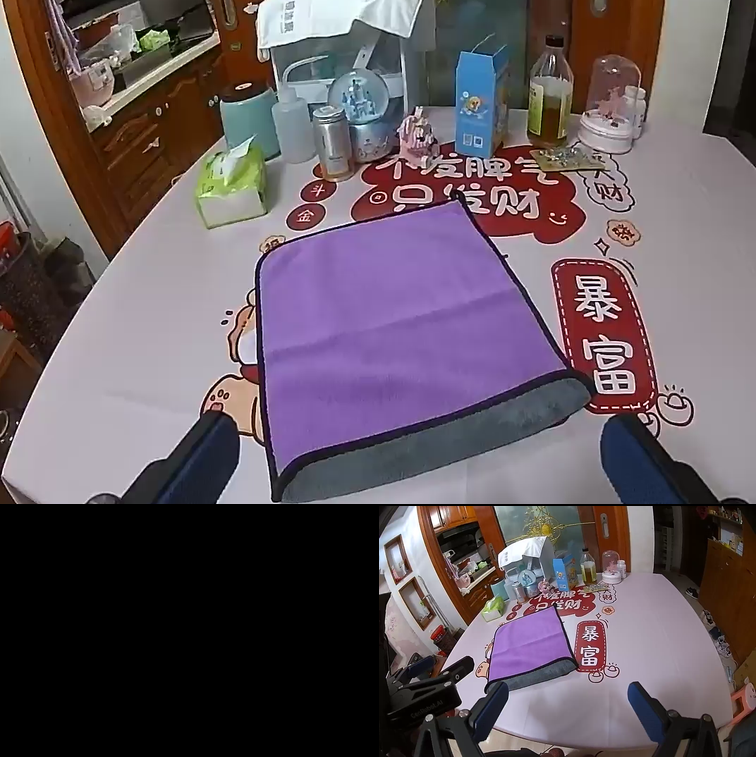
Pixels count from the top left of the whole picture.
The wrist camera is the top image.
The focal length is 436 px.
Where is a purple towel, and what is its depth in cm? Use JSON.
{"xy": [396, 336], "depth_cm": 43.9}
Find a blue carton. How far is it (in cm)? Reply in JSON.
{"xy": [481, 104], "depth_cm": 62.4}
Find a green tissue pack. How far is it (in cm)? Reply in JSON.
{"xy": [231, 188], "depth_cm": 57.2}
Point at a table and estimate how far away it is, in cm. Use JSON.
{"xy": [735, 308], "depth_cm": 44.1}
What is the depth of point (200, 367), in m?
0.43
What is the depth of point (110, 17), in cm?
119.9
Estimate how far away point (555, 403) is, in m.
0.36
